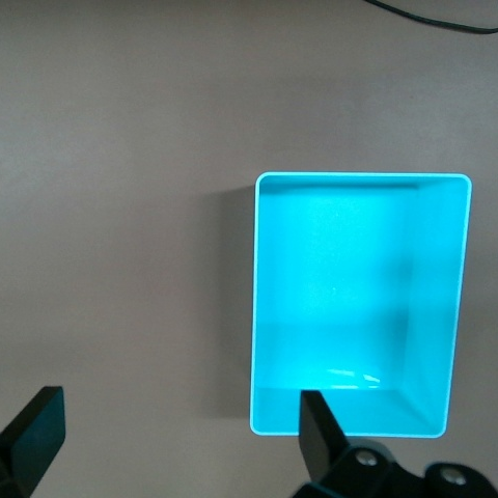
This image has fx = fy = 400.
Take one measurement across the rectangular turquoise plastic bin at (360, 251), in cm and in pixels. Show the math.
Actual size ≈ 25.0 cm
Edges: (254, 302), (457, 306)
Size in pixels = √((457 - 254)² + (306 - 302)²) = 203 px
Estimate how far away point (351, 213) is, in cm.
54.7
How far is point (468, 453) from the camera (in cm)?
59.8
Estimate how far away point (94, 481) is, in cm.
62.2
